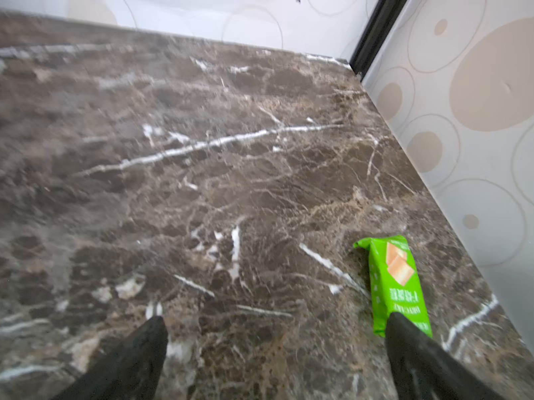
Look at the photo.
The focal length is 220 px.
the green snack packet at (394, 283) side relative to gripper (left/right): Right.
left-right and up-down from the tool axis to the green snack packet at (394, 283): 9cm right, then 4cm down.
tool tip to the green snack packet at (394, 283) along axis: 6cm.
